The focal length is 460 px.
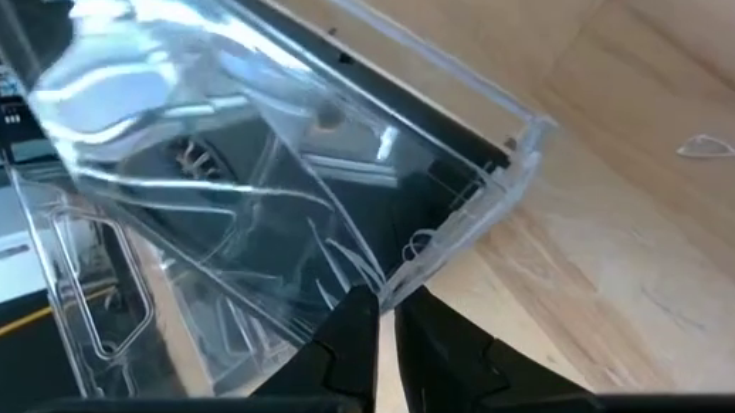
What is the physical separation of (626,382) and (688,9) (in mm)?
82

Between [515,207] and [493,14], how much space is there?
49 millimetres

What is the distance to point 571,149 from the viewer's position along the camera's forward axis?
11.0 cm

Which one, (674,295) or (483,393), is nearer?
(483,393)

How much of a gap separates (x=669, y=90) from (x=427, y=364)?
0.07 meters

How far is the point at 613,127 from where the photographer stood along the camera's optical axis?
101mm

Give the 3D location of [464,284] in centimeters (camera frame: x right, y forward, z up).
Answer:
(3.0, 14.7, -2.5)

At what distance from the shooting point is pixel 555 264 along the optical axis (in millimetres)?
120

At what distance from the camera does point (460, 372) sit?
0.07 m

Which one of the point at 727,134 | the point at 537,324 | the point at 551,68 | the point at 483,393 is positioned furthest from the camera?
the point at 537,324

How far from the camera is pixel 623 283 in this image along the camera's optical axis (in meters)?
0.11

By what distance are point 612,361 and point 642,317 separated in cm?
1.5

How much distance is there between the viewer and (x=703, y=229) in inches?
3.65

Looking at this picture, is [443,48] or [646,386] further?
[443,48]

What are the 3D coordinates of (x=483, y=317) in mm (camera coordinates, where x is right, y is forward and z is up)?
(36, 145, -34)

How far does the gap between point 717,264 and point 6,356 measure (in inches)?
55.67

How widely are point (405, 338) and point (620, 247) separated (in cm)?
5.4

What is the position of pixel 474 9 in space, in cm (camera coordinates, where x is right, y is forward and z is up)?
(2.7, 12.0, 5.1)

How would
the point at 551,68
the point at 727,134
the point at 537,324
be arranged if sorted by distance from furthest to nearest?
the point at 537,324 → the point at 551,68 → the point at 727,134

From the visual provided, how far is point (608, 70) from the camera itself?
0.325ft

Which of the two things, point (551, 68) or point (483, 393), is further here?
point (551, 68)

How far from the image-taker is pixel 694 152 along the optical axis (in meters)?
0.09

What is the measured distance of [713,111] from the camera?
3.43 inches
